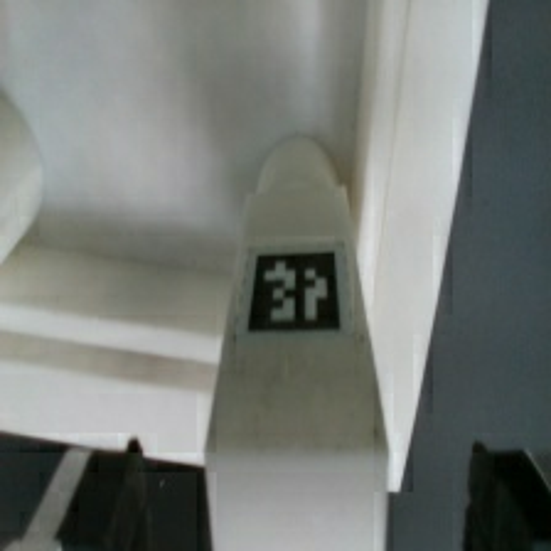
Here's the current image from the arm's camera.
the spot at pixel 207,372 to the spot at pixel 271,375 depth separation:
0.068 m
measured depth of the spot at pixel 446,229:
0.123 m
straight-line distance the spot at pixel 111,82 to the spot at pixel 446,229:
0.119 m
